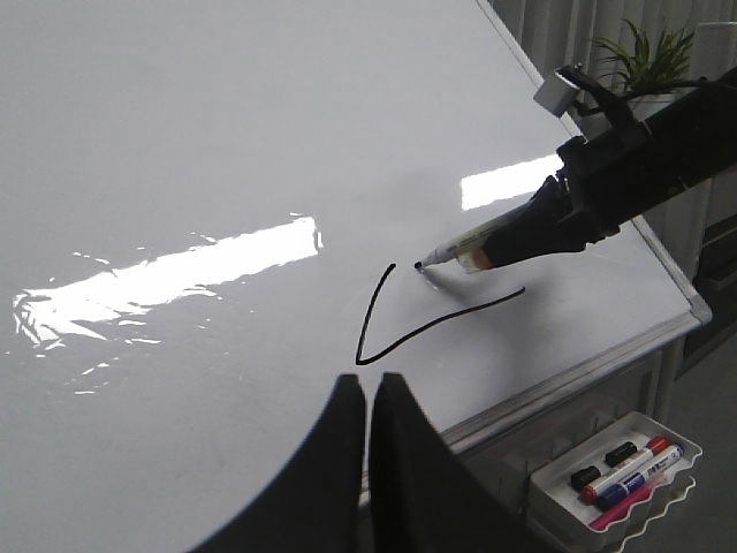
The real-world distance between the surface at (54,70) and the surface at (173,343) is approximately 22.9 cm.
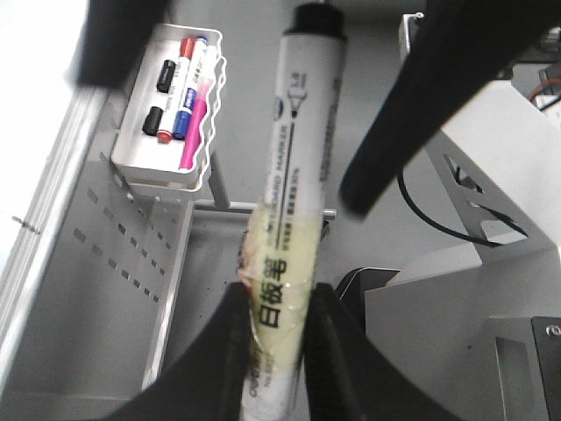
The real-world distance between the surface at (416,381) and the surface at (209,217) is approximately 71.7 cm.
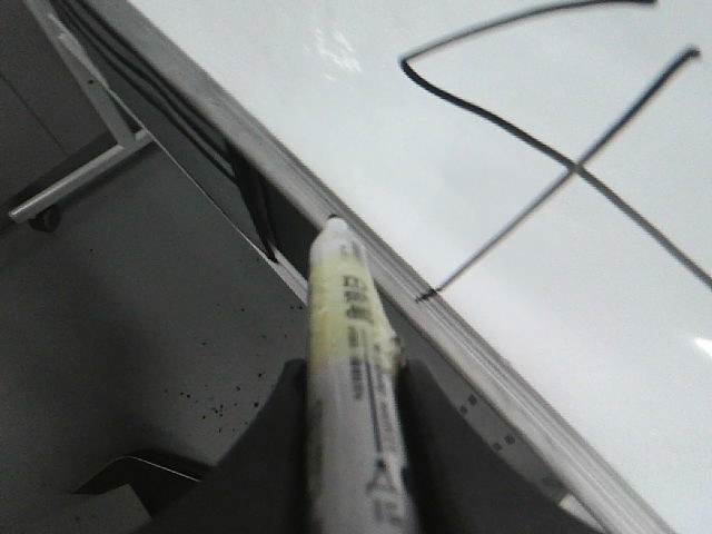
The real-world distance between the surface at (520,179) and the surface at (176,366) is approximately 103.5 cm.
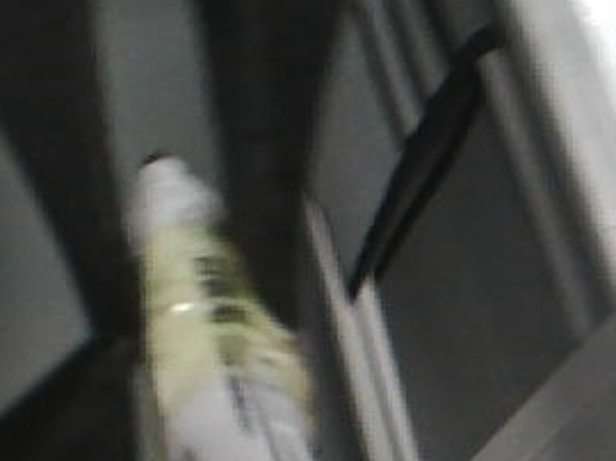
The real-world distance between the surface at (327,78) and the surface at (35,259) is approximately 110.9 cm.
